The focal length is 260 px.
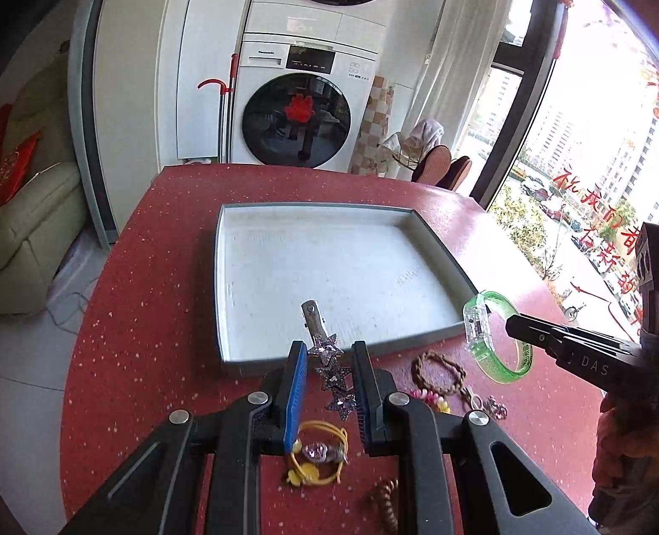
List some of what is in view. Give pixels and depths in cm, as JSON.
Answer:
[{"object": "star hair clip", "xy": [326, 365], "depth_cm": 11.7}]

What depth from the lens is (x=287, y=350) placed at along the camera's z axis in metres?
0.22

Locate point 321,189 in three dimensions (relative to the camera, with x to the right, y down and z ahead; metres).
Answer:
(-0.014, -0.141, 0.457)

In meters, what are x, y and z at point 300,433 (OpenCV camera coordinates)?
(-0.023, 0.130, 0.174)

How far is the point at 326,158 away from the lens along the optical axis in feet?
4.00

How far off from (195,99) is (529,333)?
1.27 meters

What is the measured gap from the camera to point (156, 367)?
18.2 centimetres

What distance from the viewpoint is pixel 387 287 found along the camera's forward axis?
0.30 m

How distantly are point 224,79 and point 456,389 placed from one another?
3.467ft

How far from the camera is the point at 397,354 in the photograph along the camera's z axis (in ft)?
0.81

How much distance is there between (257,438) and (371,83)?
1.30 metres

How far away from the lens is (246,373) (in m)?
0.19

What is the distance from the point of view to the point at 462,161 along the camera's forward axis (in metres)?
0.89

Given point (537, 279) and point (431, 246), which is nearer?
point (431, 246)

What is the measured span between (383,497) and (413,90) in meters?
1.57

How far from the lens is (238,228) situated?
324 millimetres

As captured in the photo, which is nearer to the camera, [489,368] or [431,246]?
[489,368]

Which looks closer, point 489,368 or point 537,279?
point 489,368
